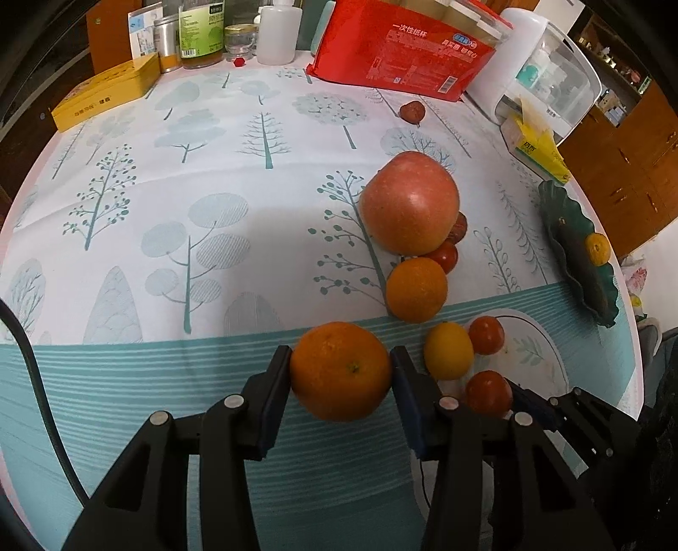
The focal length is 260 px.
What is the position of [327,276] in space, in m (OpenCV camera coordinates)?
(-0.006, -0.007, 0.168)

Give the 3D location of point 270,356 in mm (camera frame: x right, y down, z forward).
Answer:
(-38, 39, 141)

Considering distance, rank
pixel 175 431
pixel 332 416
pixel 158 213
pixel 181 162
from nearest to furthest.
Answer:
1. pixel 175 431
2. pixel 332 416
3. pixel 158 213
4. pixel 181 162

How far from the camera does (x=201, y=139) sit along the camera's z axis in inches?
7.62

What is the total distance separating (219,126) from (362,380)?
0.847ft

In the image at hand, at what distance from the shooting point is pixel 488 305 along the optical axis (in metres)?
0.19

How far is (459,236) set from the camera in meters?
0.18

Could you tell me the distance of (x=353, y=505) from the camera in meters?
0.12

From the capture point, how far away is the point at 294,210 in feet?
0.60

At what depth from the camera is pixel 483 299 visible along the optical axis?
0.19 metres

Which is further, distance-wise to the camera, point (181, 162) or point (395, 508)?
point (181, 162)

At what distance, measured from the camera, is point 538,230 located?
0.848ft

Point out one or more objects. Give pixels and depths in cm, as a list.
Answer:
- orange (341, 371): 9.7 cm
- tree-print tablecloth (220, 178): 18.0 cm

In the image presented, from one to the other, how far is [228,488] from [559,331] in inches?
12.19

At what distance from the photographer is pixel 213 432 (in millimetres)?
60

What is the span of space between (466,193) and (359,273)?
0.17 metres

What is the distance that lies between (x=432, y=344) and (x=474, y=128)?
15.30 inches

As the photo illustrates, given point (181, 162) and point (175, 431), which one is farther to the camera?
point (181, 162)
